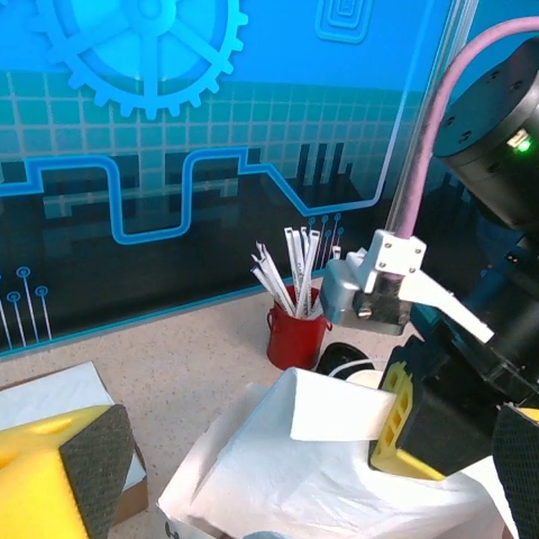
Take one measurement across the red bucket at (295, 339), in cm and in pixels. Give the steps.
Physical span ≈ 8.5 cm
Edge pixels: (270, 333), (320, 347)
Span in pixels = sqrt((320 - 270)^2 + (347 - 333)^2) = 52 px
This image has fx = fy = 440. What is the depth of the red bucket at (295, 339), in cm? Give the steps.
Depth = focal length * physical span / span in pixels = 440 * 8.5 / 52 = 71.9 cm
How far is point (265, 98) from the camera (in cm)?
73.0
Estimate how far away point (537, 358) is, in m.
0.211
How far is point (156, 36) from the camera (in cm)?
58.5
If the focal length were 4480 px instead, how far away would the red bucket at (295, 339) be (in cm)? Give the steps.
Depth = focal length * physical span / span in pixels = 4480 * 8.5 / 52 = 732.3 cm
